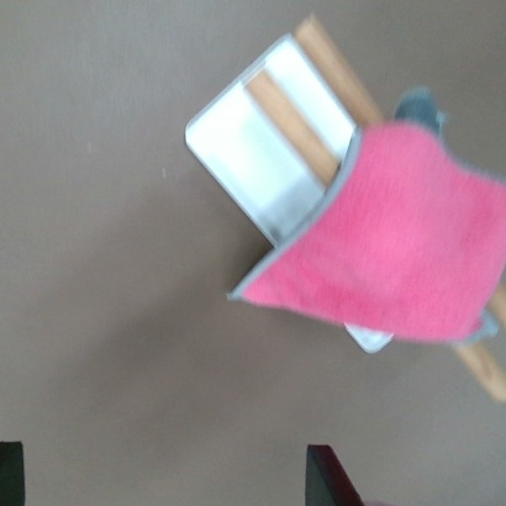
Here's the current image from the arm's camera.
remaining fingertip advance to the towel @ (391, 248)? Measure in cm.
8.0cm.
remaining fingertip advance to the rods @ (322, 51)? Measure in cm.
9.8cm.
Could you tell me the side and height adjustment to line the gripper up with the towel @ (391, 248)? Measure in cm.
Right 10.7cm, up 6.7cm.
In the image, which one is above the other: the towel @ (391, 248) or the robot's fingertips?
The towel @ (391, 248).
